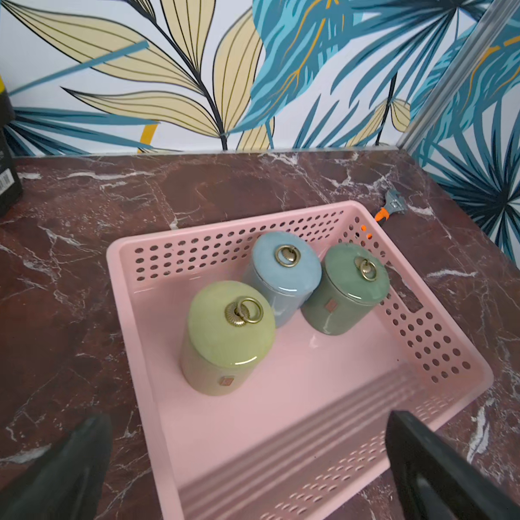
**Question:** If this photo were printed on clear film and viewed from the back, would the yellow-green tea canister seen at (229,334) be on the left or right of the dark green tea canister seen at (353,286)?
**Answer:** right

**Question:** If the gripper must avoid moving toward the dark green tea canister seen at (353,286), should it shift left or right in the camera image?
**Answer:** left

